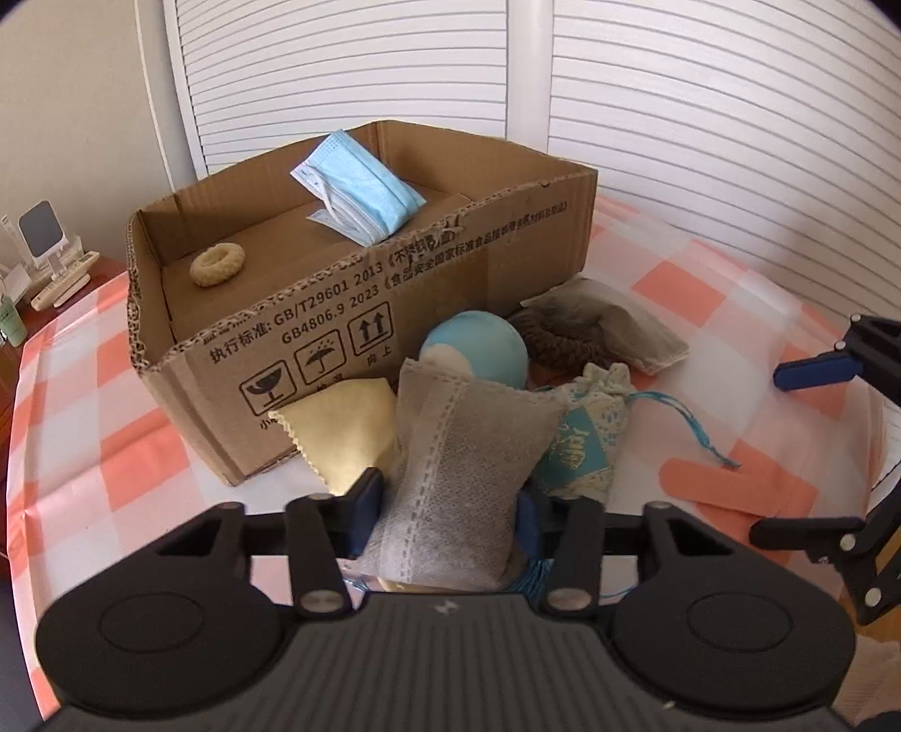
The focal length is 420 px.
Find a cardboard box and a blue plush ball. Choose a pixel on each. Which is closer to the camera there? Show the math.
Cardboard box: at (428, 316), depth ~ 19.0 cm
Blue plush ball: at (479, 344), depth ~ 16.6 cm
Compare the depths: 16.6 < 19.0
Closer to the camera: blue plush ball
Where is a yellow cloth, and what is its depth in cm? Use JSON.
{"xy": [344, 434], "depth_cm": 16.0}
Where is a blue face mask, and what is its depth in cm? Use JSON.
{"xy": [361, 186], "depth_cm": 26.4}
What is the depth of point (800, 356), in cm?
20.8
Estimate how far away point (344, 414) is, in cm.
16.3
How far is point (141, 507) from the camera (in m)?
0.160
